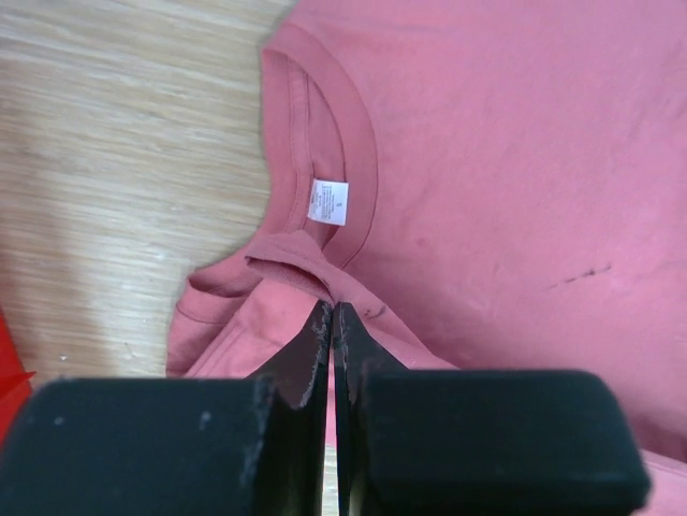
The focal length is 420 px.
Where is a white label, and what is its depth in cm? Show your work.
Position in the image: (326, 202)
Opposite edges: (326, 223), (330, 180)
Size in the image = √((330 - 326)² + (223 - 180)²) = 43 px
True size ≈ 2.6 cm
Depth = focal length · true size / size in the image = 420 · 2.6 / 43 = 25.4 cm
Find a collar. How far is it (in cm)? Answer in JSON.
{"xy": [321, 141], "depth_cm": 26.6}
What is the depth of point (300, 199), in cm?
27.2
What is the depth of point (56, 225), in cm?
26.1
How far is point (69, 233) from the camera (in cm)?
26.3
